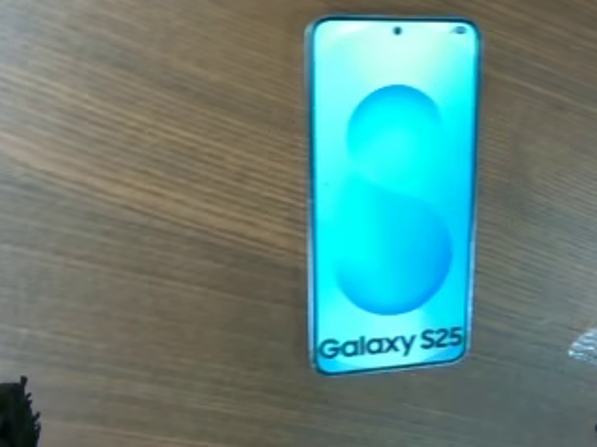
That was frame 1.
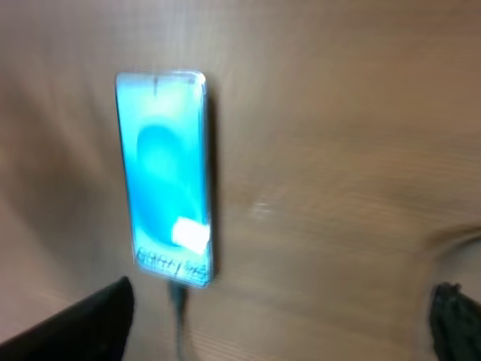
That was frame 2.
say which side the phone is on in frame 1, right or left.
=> right
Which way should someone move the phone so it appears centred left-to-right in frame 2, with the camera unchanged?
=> right
